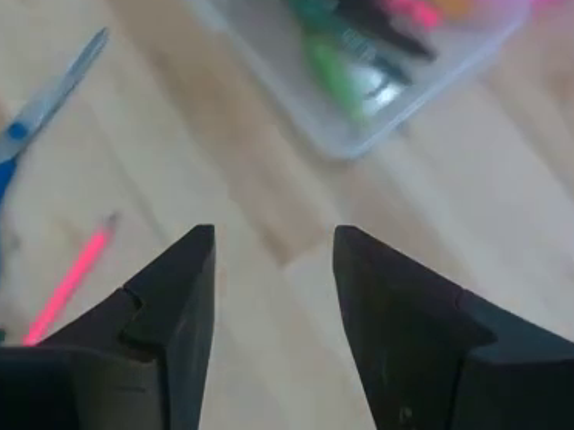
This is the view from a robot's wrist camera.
Q: how much do we shift the wrist sideways to center the fingers on the box at (351, 50)
A rough figure will do. Answer in a sentence.
A: I'd say 0.06 metres right.
Q: In gripper-forward terms, how far away is the box at (351, 50) from the tips? A rough figure will do. Tell me briefly.
A: 0.19 metres in the pointing direction.
